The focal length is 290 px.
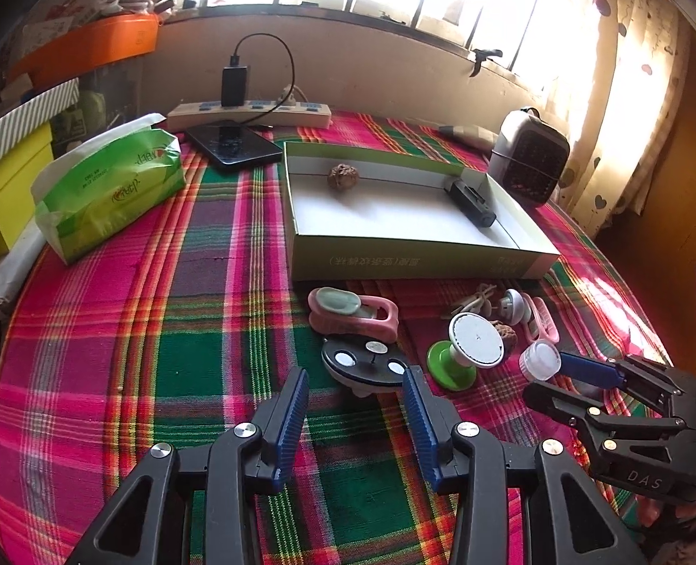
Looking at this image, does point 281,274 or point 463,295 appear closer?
point 281,274

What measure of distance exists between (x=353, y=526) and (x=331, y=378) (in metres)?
0.074

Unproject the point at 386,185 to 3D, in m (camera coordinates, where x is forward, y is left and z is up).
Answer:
(0.288, -0.039, 0.101)

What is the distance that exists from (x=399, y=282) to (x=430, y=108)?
0.559 m

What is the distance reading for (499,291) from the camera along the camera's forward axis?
216 millimetres

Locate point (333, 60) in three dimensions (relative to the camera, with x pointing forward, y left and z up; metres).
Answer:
(0.448, 0.032, 0.439)

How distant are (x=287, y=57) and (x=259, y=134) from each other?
0.808ft

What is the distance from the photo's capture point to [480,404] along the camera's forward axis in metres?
0.143

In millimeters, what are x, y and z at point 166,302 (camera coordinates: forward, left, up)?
(148, 108, -10)

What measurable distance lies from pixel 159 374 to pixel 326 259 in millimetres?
112

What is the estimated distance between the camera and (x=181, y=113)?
326 millimetres

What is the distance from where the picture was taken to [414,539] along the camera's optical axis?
8.8 centimetres

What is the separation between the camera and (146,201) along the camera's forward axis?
18.5 cm

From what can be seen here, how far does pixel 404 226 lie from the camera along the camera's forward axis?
9.61 inches

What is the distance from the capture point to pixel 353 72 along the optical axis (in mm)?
475

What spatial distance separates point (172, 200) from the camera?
0.213m

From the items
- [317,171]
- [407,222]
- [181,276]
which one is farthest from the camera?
[317,171]

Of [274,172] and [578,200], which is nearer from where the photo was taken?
[274,172]

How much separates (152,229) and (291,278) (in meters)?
0.125

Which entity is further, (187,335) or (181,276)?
(181,276)

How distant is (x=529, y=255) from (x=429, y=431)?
197 millimetres

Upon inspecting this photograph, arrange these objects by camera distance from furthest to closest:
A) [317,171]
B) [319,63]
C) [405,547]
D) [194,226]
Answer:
[319,63] → [317,171] → [194,226] → [405,547]

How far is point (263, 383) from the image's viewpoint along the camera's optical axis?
13.0 cm
